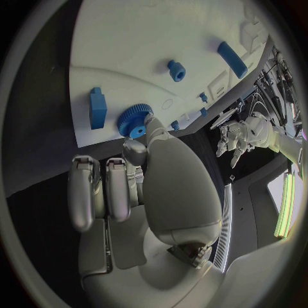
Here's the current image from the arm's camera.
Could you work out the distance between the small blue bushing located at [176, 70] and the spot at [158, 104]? About 80 mm
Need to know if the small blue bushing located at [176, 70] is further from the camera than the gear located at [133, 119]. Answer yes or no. No
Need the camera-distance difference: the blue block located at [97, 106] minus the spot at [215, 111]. About -336 mm
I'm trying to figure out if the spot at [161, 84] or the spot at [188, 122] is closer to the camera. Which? The spot at [161, 84]
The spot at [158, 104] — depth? About 139 mm
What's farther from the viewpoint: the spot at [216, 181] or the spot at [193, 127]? The spot at [216, 181]
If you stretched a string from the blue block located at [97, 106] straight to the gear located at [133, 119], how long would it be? About 65 mm
